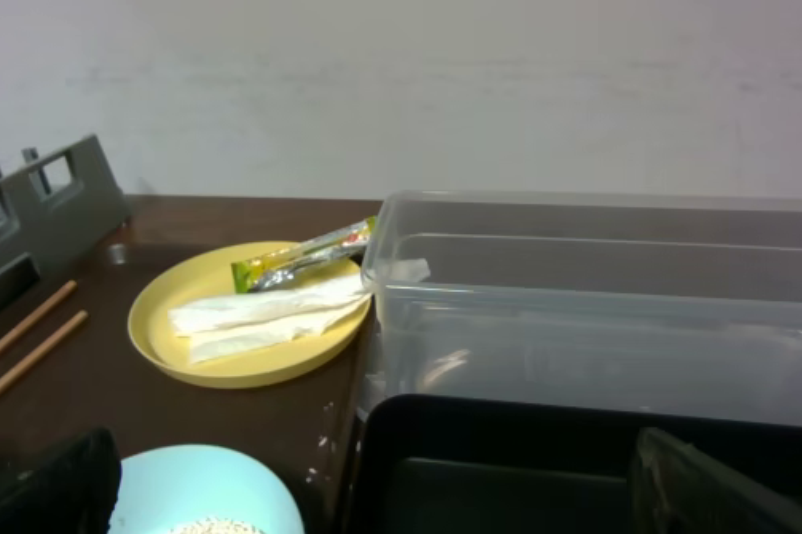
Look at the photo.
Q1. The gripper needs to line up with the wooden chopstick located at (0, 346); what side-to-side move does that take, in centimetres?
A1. Left 27.6 centimetres.

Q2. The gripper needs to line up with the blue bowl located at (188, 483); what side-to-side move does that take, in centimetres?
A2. Left 8.4 centimetres.

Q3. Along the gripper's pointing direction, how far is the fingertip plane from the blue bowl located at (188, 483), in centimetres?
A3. Approx. 10.8 centimetres.

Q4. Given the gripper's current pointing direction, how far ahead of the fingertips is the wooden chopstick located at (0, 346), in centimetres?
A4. Approx. 25.6 centimetres.

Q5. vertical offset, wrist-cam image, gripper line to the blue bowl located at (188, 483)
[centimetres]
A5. Down 11.5 centimetres.

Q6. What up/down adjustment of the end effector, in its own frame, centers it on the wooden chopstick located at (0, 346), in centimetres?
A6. Down 13.2 centimetres.

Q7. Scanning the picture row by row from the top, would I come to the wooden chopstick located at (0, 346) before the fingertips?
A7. Yes.

